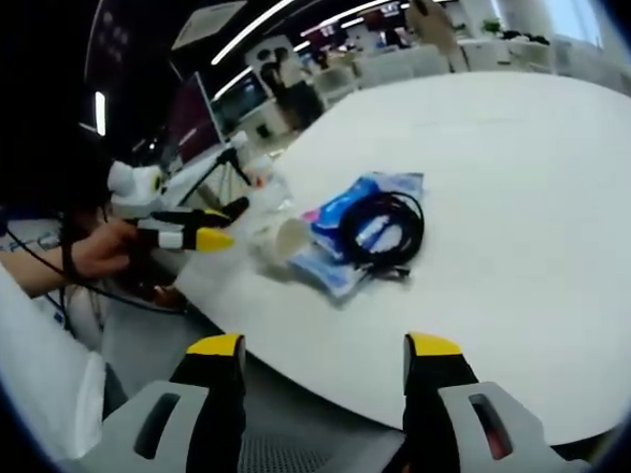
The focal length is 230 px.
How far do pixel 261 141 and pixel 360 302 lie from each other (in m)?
4.540

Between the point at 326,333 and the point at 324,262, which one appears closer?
the point at 326,333

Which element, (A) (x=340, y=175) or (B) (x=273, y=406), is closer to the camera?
(B) (x=273, y=406)

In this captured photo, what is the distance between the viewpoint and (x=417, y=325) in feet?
0.619

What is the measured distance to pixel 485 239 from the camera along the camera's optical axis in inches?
8.10

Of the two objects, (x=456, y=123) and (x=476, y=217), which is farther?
(x=456, y=123)

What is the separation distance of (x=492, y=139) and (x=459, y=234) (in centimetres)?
25.4

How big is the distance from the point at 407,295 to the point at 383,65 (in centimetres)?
118.6

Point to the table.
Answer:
(521, 176)

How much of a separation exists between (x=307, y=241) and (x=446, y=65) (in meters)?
1.107

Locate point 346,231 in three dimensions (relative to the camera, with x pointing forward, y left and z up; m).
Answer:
(0.282, -0.039, 0.006)

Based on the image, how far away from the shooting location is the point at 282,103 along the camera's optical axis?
10.805 feet

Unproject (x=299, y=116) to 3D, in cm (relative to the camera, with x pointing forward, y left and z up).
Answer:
(338.2, 26.5, 197.0)

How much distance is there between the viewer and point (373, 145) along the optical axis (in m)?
0.476

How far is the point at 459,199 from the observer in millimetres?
261

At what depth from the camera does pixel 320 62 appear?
2375 millimetres

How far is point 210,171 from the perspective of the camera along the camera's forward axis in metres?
0.512

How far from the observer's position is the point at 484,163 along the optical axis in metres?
0.277
